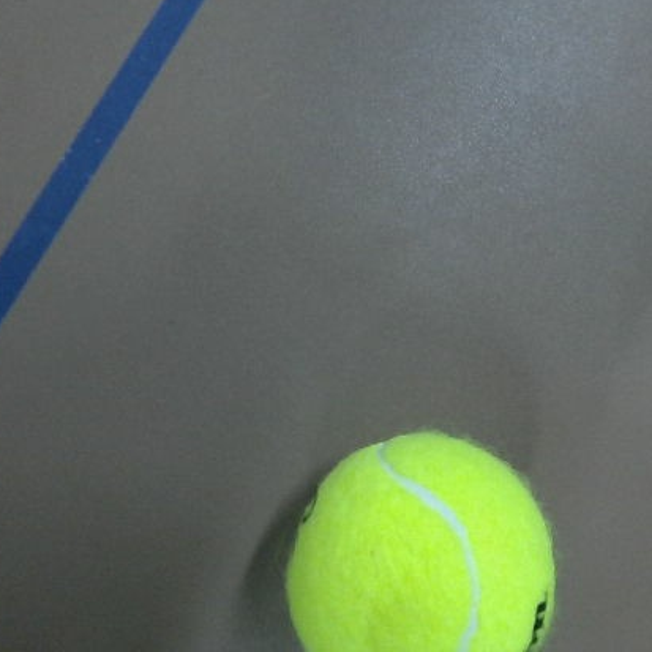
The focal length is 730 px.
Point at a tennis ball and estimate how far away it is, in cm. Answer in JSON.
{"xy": [425, 553], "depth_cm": 14.9}
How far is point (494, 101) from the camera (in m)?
0.23
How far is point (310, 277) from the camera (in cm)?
20.9
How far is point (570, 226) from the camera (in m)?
0.23
